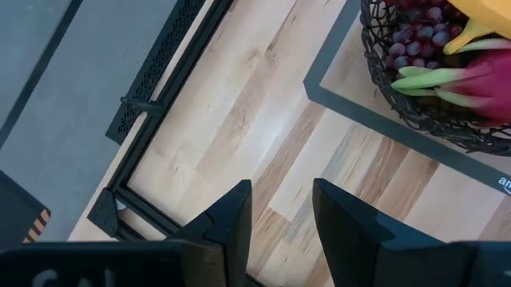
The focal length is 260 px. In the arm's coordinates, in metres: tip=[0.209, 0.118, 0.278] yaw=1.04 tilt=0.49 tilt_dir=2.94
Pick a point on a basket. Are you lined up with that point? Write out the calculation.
Basket: at (481, 140)
Going straight down, the gripper lands at: (298, 180)
Gap right in the image ≈ 0.194 m
Gap up in the image ≈ 0.043 m
Image right, in the arm's axes = (cos(yaw), sin(yaw)) = (cos(1.04), sin(1.04)) = (0.506, 0.862)
Image up, in the arm's axes = (-sin(yaw), cos(yaw)) = (-0.862, 0.506)
Move = gap right × image right + gap up × image up = 0.194 × (0.506, 0.862) + 0.043 × (-0.862, 0.506) = (0.061, 0.189) m
New position = tip + move = (0.209, 0.118) + (0.061, 0.189) = (0.270, 0.307) m
Distance to move = √(0.061² + 0.189²) = 0.199 m
Lined up (within 0.02 m)? 0.199 ≥ 0.02, so no
